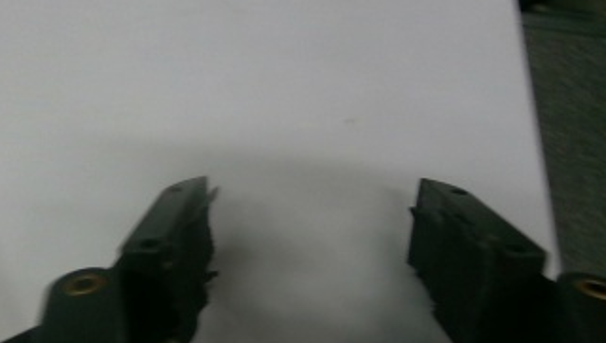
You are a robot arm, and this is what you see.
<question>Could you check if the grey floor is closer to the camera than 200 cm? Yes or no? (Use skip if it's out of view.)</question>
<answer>yes</answer>
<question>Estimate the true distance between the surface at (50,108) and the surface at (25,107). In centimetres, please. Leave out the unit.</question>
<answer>0.9</answer>
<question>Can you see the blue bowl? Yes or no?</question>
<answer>no</answer>
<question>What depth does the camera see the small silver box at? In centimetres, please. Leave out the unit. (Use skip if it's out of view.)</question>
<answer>skip</answer>
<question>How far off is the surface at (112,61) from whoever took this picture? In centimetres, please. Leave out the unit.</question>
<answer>14.6</answer>
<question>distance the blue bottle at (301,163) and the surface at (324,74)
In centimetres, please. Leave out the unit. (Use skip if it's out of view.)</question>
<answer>skip</answer>
